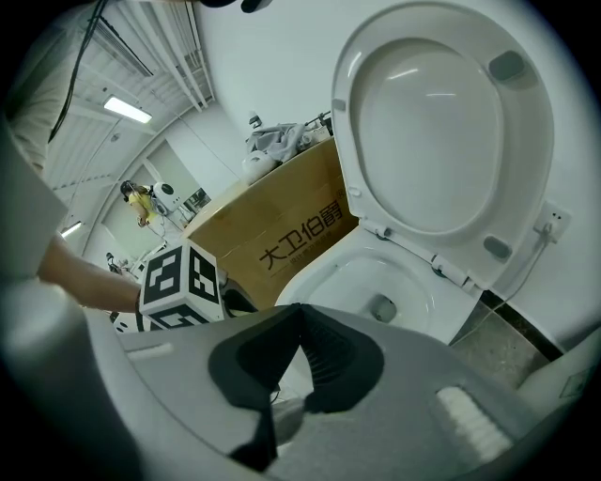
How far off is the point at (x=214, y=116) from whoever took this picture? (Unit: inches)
86.7

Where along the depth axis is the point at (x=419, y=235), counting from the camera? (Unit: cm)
22.4

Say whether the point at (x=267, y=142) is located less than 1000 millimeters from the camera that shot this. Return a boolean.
True

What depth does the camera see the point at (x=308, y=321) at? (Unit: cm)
9.2

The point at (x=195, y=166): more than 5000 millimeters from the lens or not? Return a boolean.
False

